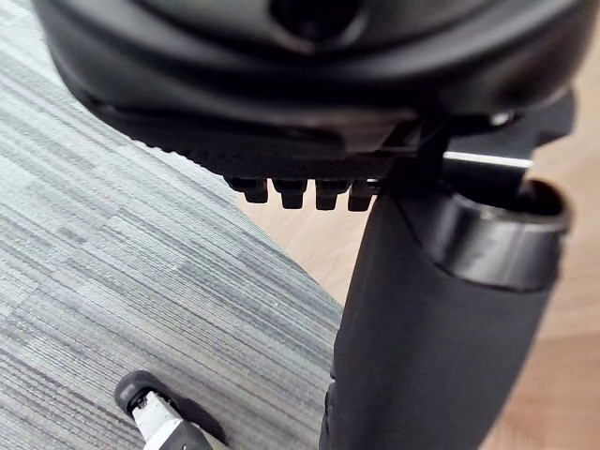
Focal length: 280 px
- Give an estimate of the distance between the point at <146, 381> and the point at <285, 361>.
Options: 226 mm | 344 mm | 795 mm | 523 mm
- 226 mm
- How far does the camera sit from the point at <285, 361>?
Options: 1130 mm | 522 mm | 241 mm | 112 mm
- 522 mm
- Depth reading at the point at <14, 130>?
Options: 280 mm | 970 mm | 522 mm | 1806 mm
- 522 mm
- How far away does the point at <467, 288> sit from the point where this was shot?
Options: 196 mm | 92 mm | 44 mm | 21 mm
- 44 mm
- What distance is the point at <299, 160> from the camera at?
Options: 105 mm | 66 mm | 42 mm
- 66 mm
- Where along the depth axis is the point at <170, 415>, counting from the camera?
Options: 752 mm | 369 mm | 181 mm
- 369 mm
